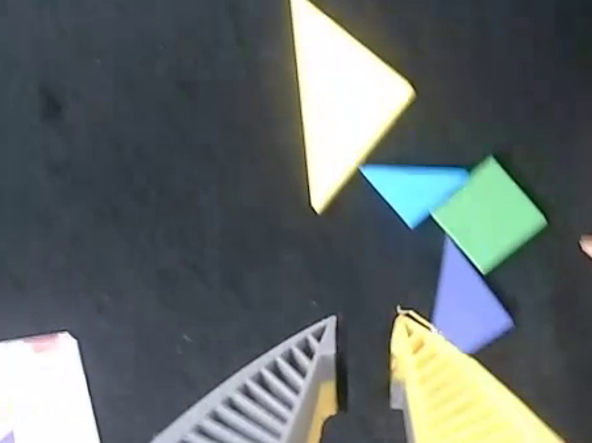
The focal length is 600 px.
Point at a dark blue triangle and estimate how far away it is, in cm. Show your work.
Pixel: (468, 303)
Edges: (431, 316), (484, 278)
Apparent size = √((484 - 431)² + (316 - 278)²) = 65 px
Physical size ≈ 2.9 cm
Distance from the camera = focal length · physical size / apparent size = 600 · 2.9 / 65 = 26.8 cm
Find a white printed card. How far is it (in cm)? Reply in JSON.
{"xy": [25, 426], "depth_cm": 31.4}
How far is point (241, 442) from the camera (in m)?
0.091
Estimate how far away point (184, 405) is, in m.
0.298
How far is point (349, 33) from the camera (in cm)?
26.1
